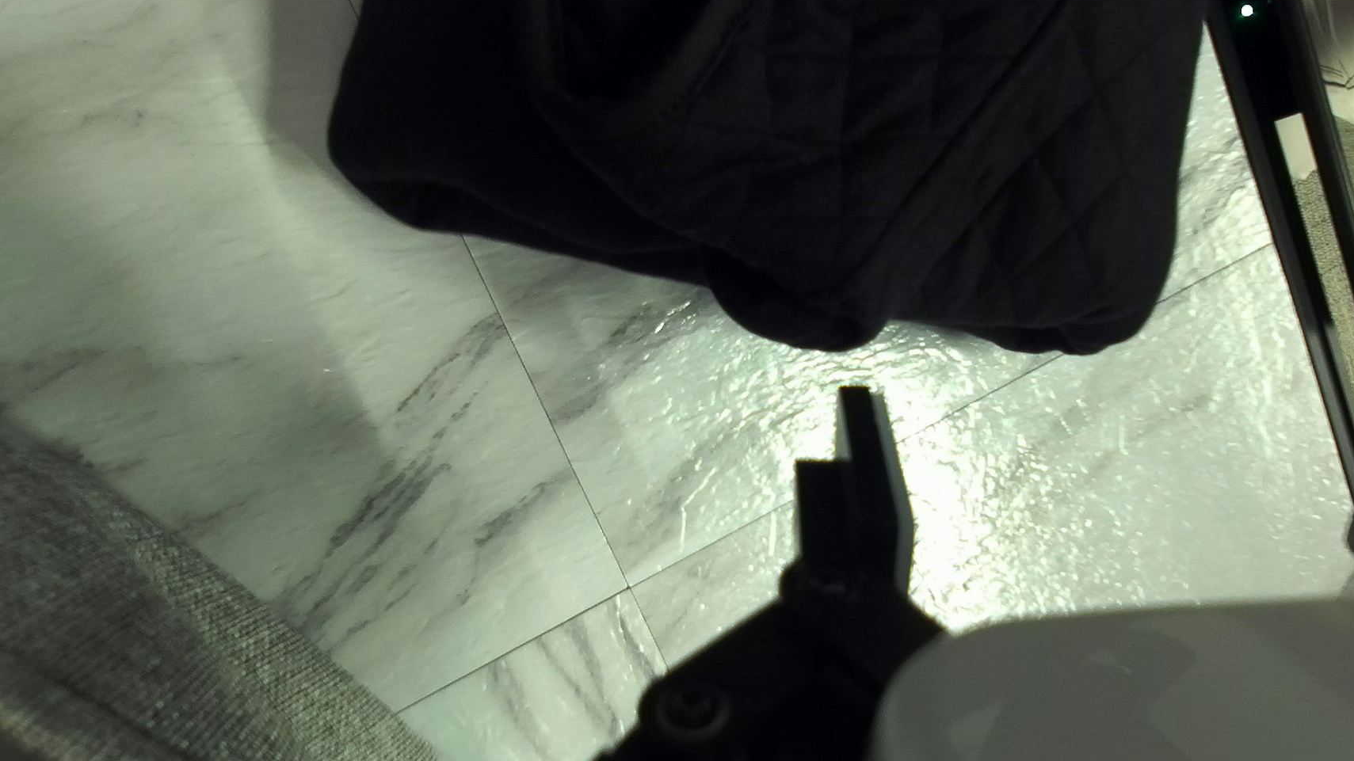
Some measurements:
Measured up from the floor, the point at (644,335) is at 0.0 inches.
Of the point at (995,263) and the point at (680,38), the point at (995,263) is lower.
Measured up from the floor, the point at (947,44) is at 3.6 inches.
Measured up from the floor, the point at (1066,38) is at 3.5 inches.
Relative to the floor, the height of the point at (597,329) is 0.0 inches.
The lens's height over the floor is 10.5 inches.
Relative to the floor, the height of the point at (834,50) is 3.7 inches.
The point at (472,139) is 2.4 inches above the floor.
